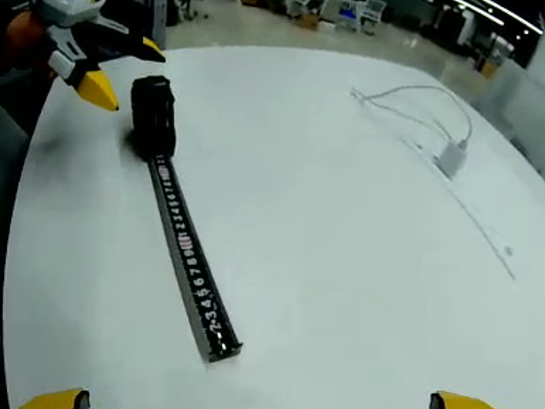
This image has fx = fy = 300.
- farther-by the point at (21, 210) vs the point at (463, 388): 4.1cm
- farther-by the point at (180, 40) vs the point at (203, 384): 244.8cm
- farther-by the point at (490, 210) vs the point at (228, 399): 23.9cm
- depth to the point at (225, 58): 58.4cm
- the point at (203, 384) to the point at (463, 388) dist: 24.0cm
